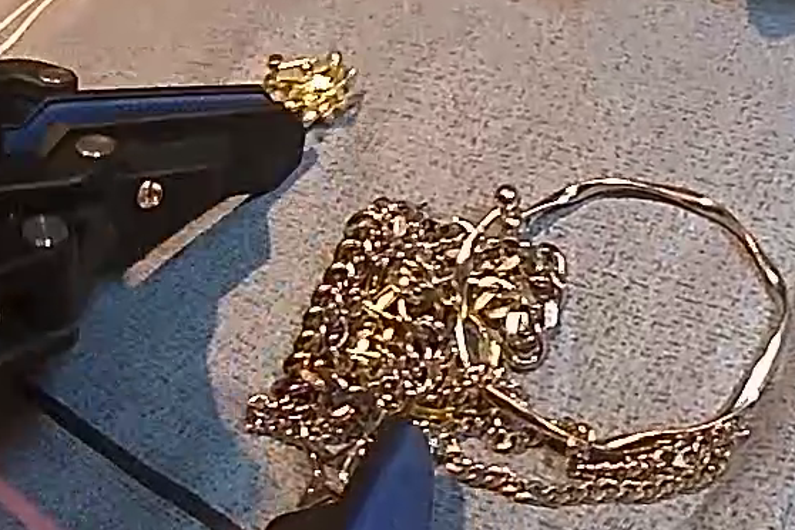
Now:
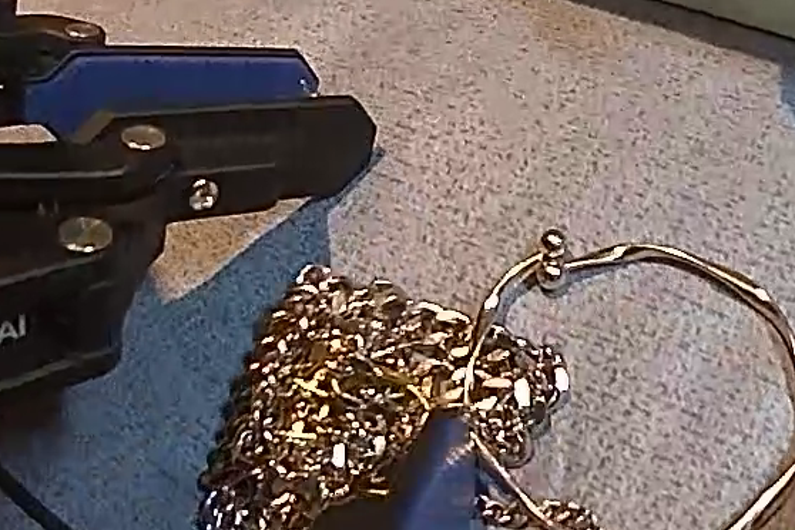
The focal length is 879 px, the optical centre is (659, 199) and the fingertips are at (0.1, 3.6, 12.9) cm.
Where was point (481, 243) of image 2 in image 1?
[488, 159]
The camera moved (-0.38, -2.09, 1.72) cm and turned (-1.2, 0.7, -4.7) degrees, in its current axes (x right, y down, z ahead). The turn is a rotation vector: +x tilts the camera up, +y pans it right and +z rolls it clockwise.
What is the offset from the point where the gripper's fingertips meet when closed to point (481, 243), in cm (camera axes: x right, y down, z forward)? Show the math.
Match in image 1: (488, 159)
Lens distortion: small
Without the rotation = (488, 159) rotated by (1.2, -0.7, 4.7) degrees = (481, 126)
Shift in y = 126 − 243 = -117 px
Pixels from centre = 126 − 199 = -73 px
Depth = (focal length × move down − pixels from centre × move ahead) / shift = (879 × (-2.09) − (-73) × 1.72) / (-117) = (-1837.11 − (-125.56)) / (-117) = -1711.55 / (-117) = 14.6 cm
Right of the camera = (x − centre x) × depth / focal length = (481 − 659) × 14.6 / 879 = -3.0 cm
Down from the camera = (y − centre y) × depth / focal length = (243 − 199) × 14.6 / 879 = 0.7 cm
Offset = (right, down, depth) − fingertips = (-3.0, 0.7, 14.6) − (0.1, 3.6, 12.9) = (-3.1, -2.9, 1.7) cm
Between the fingers? no
